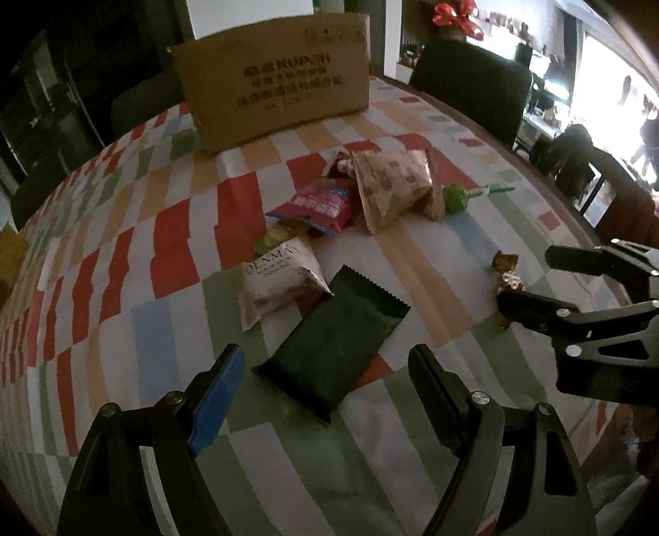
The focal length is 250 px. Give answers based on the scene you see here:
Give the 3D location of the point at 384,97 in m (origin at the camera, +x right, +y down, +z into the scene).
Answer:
(0.097, -0.309, 0.339)

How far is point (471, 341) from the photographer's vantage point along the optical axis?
0.15 meters

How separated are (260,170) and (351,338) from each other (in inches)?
7.70

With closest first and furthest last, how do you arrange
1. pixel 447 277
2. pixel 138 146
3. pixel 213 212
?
1. pixel 447 277
2. pixel 213 212
3. pixel 138 146

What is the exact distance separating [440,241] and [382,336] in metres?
0.09

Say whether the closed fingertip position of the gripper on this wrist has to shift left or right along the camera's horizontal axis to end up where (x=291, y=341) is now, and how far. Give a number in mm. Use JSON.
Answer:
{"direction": "left", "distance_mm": 20}

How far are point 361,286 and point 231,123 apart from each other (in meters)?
0.24

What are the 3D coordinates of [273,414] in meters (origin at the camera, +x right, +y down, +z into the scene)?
(-0.031, 0.077, 0.130)

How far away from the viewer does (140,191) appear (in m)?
0.25

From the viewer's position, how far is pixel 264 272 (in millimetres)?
146

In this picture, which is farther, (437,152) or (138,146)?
(138,146)

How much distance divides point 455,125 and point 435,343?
328mm

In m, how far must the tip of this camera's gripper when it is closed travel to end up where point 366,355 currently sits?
0.03

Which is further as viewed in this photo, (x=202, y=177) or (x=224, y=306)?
(x=202, y=177)

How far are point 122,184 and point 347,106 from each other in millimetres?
351

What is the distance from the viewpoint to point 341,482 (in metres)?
0.11

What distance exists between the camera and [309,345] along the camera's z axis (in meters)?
0.14

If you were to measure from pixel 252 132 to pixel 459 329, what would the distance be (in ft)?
0.98

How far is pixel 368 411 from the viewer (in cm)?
13.0

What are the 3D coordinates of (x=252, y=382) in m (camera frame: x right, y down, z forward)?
(-0.045, 0.062, 0.140)

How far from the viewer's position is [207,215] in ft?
0.69

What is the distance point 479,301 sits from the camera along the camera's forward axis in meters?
0.16

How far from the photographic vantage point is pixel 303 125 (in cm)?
28.7

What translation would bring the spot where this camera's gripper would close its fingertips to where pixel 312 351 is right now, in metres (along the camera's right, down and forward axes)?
(-0.008, 0.004, 0.007)

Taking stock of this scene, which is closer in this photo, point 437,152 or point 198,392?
point 198,392

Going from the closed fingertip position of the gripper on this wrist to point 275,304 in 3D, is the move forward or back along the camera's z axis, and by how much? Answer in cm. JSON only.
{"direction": "forward", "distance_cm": 2.2}

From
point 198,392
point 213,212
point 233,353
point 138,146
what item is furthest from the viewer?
point 138,146
